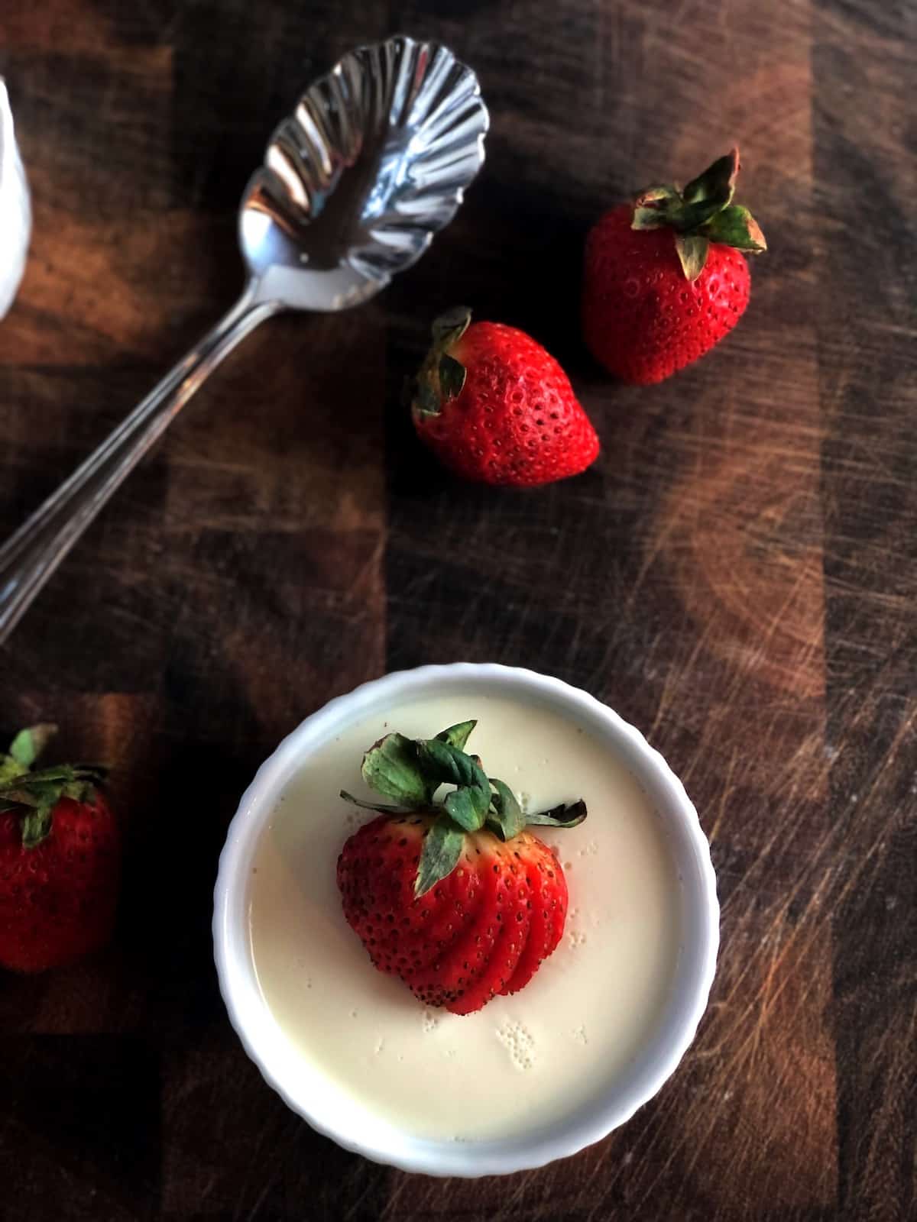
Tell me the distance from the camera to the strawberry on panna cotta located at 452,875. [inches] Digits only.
11.9
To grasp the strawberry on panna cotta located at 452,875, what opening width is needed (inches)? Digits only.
1.7
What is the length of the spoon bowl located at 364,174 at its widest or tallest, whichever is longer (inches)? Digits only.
2.4
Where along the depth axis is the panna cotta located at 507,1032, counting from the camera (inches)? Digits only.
12.7
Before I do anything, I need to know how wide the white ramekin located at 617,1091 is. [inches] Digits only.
3.5
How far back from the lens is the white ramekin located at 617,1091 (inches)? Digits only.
12.6
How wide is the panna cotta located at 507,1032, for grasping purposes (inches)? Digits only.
3.1
